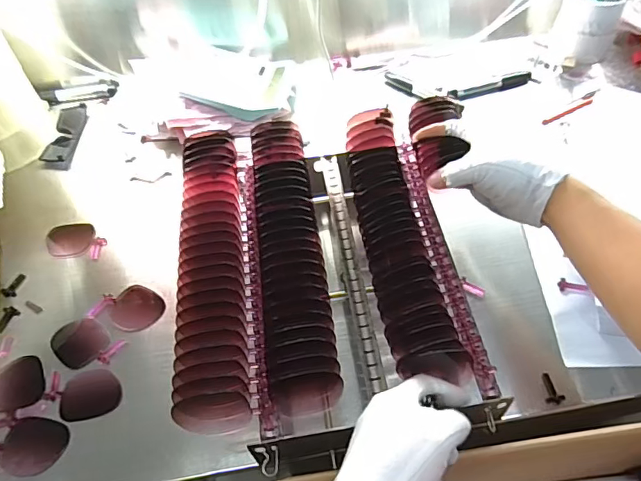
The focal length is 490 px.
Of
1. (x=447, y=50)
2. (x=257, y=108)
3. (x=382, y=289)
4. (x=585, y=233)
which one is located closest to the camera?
(x=585, y=233)

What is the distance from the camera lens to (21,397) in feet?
1.54

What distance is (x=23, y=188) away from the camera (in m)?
0.67

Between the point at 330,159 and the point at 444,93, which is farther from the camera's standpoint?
the point at 444,93

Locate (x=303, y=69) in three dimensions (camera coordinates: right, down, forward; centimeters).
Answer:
(-2.4, -26.5, 78.4)

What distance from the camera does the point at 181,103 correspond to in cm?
69.0

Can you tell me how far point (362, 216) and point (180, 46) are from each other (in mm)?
487

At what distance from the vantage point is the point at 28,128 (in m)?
0.68

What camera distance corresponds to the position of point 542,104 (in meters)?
0.70

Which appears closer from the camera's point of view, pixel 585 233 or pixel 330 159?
pixel 585 233

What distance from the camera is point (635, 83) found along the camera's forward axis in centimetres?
72.1

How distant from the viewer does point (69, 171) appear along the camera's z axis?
697 millimetres

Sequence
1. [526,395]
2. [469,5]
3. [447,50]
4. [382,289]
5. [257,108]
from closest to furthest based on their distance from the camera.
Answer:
[382,289], [526,395], [257,108], [447,50], [469,5]

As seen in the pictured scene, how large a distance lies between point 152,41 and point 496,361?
2.282ft

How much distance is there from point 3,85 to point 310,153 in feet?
1.26

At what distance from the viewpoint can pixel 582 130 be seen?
2.108ft

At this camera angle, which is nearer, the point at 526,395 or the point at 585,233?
the point at 585,233

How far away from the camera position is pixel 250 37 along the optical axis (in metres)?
0.81

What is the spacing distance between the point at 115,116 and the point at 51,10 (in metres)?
0.23

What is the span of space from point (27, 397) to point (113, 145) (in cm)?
37.9

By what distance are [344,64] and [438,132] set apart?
35.9 cm

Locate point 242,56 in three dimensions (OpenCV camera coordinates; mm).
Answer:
(-115, -274, 762)

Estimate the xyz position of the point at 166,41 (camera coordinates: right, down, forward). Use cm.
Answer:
(-23.7, -30.7, 79.8)
